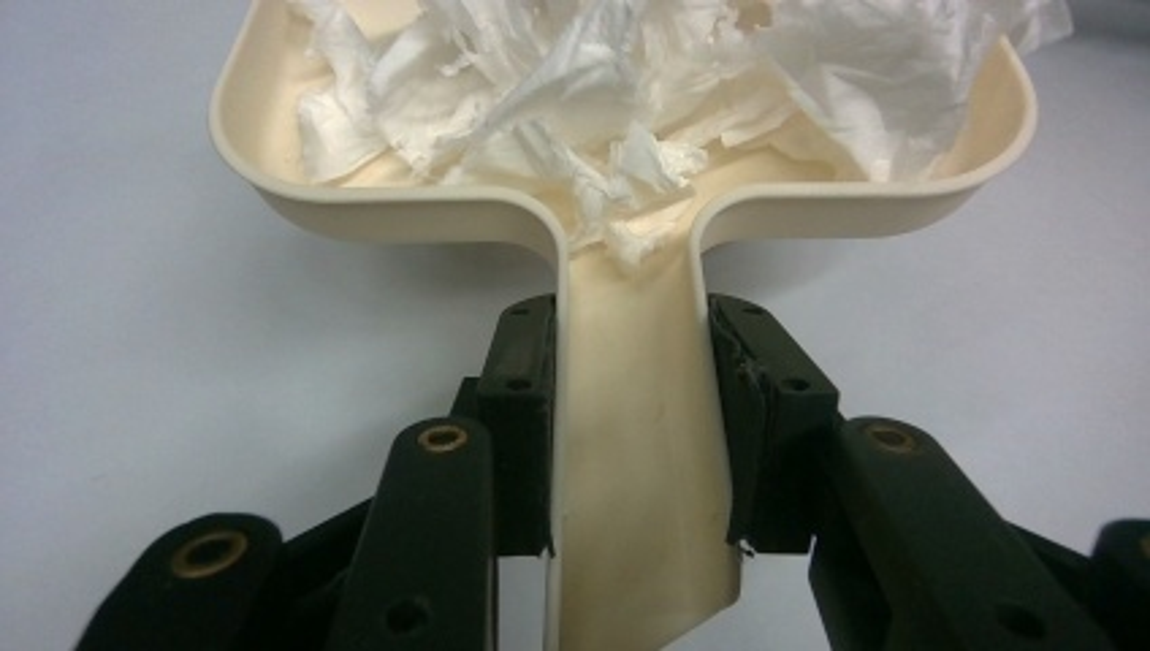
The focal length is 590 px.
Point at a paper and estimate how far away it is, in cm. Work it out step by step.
Location: (573, 99)
Endpoints: (302, 132), (958, 132)
Size in pixels = 958 - 302 = 656 px
True size ≈ 13.5 cm
Distance = focal length × true size / size in pixels = 590 × 13.5 / 656 = 12.1 cm
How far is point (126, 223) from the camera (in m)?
0.213
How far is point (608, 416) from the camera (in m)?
0.095
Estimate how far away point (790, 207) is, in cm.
9.9
